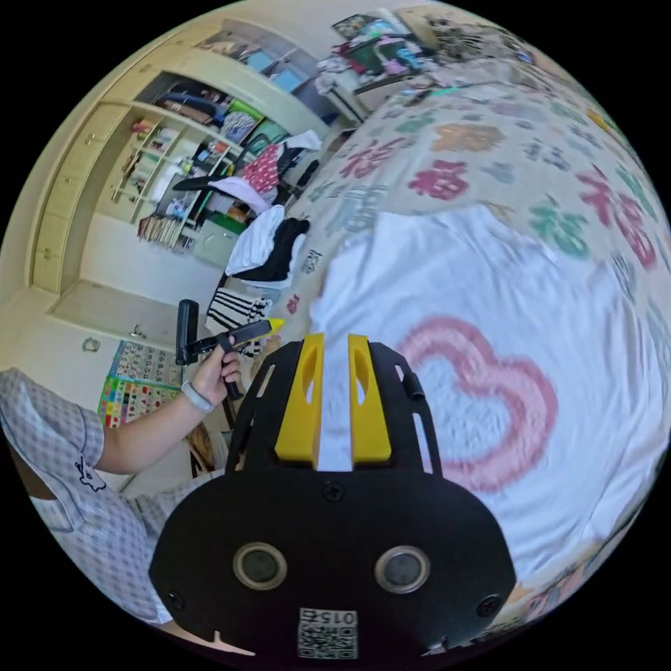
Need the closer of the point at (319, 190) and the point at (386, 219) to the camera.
The point at (386, 219), it seems.
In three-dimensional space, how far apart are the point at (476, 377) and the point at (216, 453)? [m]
Approximately 1.19 m.
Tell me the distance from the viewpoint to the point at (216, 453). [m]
Around 0.85 m.
